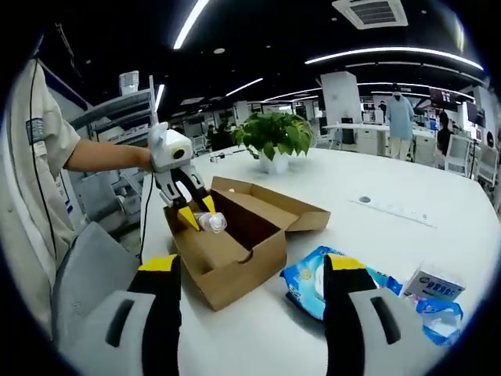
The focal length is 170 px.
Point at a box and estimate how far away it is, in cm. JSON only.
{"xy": [253, 211], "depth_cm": 31.3}
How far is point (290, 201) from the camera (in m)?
0.43
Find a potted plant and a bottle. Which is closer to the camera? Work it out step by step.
Potted plant: pixel (277, 135), depth ~ 67.6 cm
Bottle: pixel (211, 222), depth ~ 24.0 cm
Compare the depths: 24.0 < 67.6
Answer: bottle
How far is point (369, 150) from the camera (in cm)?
244.7
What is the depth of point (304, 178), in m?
0.66
